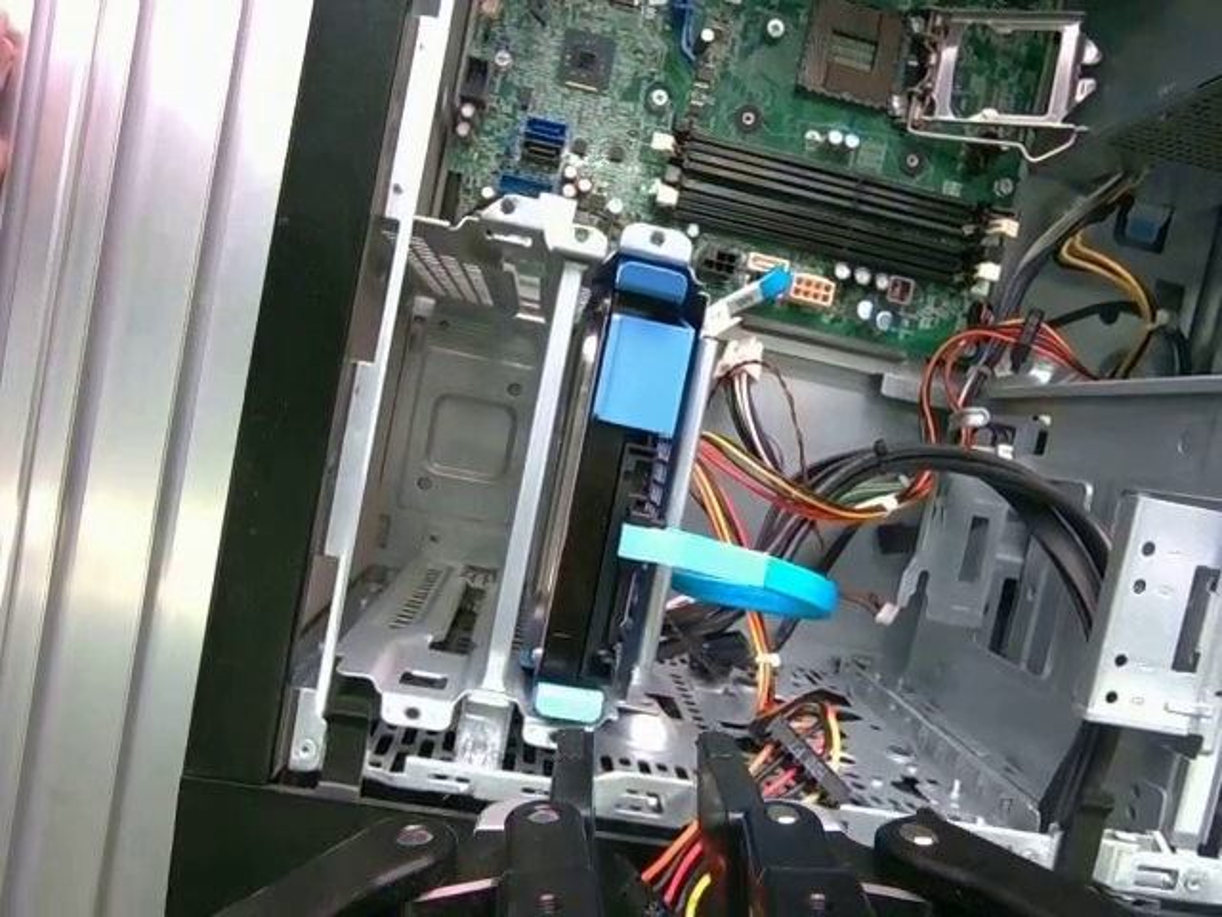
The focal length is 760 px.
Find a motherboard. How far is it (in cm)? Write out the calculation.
Position in the image: (736, 123)
Edges: (460, 91), (1012, 198)
Apparent span = √((1012 − 460)² + (198 − 91)²) = 562 px
Actual span ≈ 24.2 cm
Depth = focal length × actual span ÷ apparent span = 760 × 24.2 ÷ 562 = 32.7 cm
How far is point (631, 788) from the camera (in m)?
0.18
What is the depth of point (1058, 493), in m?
0.25
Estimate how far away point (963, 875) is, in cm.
9.6
